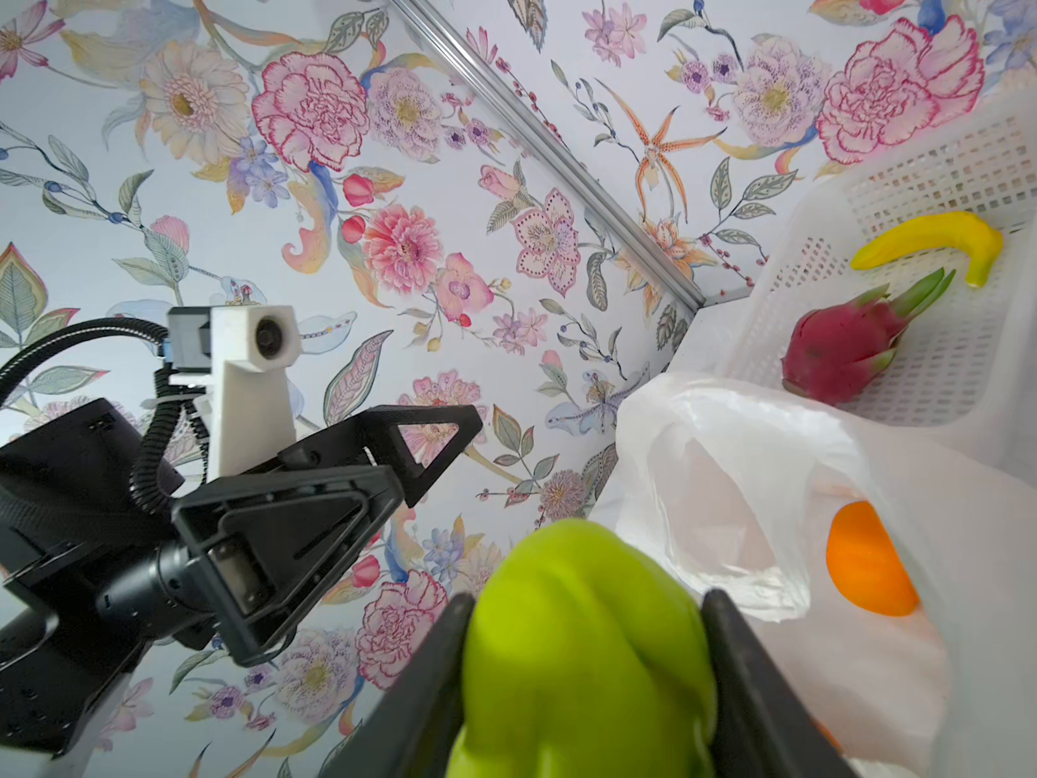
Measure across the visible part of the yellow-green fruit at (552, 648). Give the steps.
Real size ≈ 4.4 cm
Edges: (465, 648), (706, 648)
Apparent size = 706 − 465 = 241 px
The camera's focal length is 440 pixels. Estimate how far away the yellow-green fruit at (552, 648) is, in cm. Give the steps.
Distance from the camera = focal length × real size / apparent size = 440 × 4.4 / 241 = 8.0 cm
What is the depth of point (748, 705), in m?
0.07
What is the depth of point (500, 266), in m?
0.75
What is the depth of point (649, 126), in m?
0.65
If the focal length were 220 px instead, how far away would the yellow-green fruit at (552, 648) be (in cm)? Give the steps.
Distance from the camera = focal length × real size / apparent size = 220 × 4.4 / 241 = 4.0 cm
